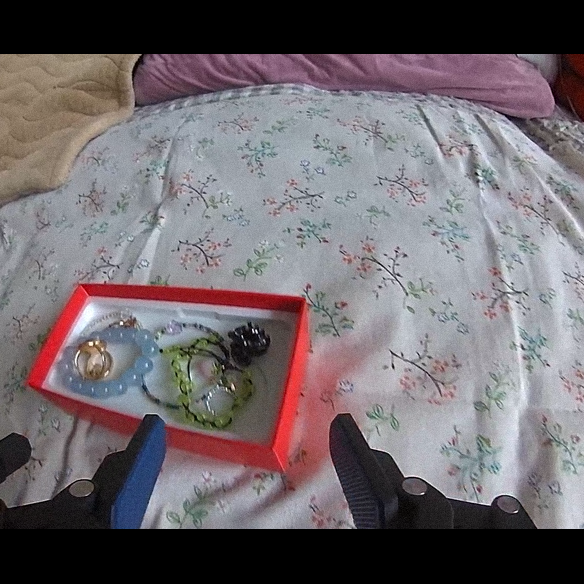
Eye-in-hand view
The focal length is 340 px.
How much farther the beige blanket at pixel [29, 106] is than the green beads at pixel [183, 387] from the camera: 28.6 cm.
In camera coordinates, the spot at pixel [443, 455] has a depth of 17.7 cm.
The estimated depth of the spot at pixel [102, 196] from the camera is 38.3 cm.
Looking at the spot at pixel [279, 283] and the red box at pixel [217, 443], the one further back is the spot at pixel [279, 283].
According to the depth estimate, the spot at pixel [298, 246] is 29.6 cm from the camera.
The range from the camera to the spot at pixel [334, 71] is 48.8 cm.
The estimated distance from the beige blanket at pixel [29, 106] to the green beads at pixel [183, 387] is 72.0 cm.
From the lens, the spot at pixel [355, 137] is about 35.9 cm away.
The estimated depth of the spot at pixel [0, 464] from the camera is 9.8 cm.
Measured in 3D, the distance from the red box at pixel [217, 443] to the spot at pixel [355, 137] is 34.5 cm.
